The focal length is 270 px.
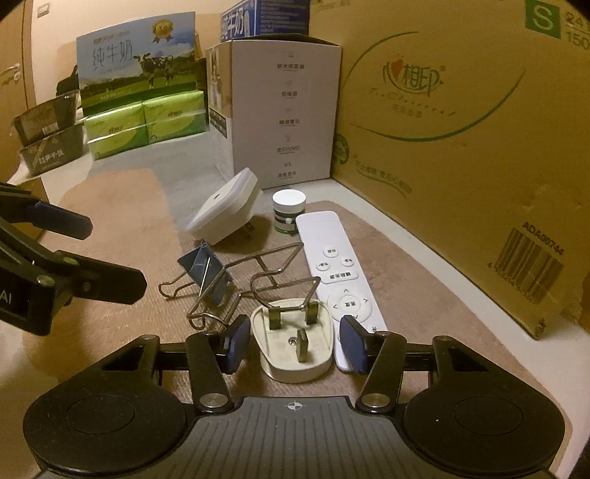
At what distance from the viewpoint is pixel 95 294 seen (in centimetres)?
9.8

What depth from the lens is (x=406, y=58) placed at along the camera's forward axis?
0.189m

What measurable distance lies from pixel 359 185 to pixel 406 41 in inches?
7.10

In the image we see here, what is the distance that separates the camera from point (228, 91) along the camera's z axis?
0.788ft

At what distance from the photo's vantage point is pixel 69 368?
0.435ft

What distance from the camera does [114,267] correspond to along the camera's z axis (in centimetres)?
10.9

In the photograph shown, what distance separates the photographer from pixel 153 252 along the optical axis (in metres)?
0.231

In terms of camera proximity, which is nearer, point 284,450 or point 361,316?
point 284,450

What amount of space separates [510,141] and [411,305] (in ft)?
0.488

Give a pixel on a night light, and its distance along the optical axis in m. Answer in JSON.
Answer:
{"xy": [225, 212], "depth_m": 0.209}

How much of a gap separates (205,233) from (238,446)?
7.90 inches

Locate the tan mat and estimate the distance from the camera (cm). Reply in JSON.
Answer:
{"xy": [122, 220], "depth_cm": 27.0}

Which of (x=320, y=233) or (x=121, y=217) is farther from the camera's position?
(x=121, y=217)

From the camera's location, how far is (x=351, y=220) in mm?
281

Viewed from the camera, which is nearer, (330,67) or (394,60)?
(394,60)

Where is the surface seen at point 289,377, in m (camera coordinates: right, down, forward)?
(-0.002, 0.068, 0.142)

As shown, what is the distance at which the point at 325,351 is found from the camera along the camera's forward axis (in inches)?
5.74

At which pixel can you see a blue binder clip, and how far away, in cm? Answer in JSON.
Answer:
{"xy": [205, 266], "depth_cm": 17.2}

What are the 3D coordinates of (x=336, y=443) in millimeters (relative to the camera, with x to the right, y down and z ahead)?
(8, 37, 44)

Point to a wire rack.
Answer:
(273, 279)

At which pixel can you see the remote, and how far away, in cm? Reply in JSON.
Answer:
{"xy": [333, 265], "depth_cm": 20.5}

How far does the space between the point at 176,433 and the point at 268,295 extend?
158 mm

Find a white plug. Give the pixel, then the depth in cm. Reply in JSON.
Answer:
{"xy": [295, 344], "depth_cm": 14.7}
